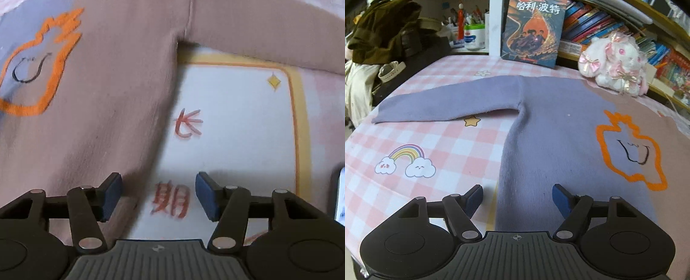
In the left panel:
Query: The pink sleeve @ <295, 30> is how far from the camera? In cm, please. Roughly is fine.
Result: 19 cm
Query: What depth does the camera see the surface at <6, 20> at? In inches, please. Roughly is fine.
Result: 12 in
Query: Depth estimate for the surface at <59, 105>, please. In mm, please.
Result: 205 mm
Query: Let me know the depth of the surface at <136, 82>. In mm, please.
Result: 200 mm
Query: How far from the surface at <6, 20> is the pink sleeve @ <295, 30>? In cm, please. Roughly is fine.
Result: 48 cm
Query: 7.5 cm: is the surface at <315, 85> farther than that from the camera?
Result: yes
